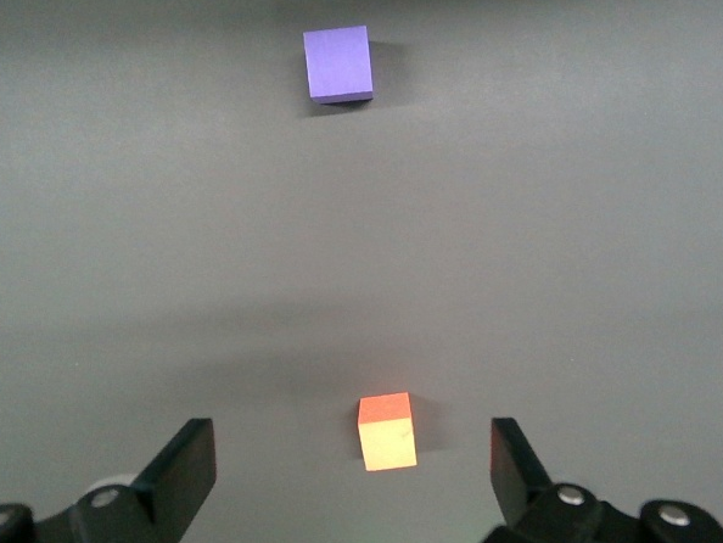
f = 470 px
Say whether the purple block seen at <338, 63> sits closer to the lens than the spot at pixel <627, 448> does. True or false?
true
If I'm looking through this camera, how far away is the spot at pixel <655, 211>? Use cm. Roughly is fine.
53
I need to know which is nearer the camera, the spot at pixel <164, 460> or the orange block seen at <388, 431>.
spot at pixel <164, 460>
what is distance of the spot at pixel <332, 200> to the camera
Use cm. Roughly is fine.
54
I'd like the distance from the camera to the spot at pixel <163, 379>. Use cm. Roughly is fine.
60
